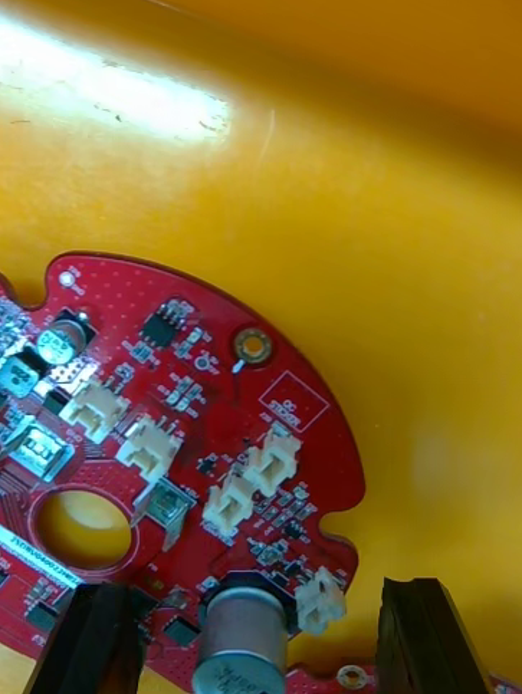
Distance from camera: which is greater, the board at 147,433 or point 341,642?
Options: point 341,642 | the board at 147,433
point 341,642

What's the depth of point 52,167 in this frame?
Options: 209 mm | 96 mm
96 mm

Let me know the depth of point 95,209.
Options: 98 mm | 154 mm
98 mm

In this photo, does point 179,234 lie less than 50 mm from the point the shot was taken from?
Options: Yes | No
No

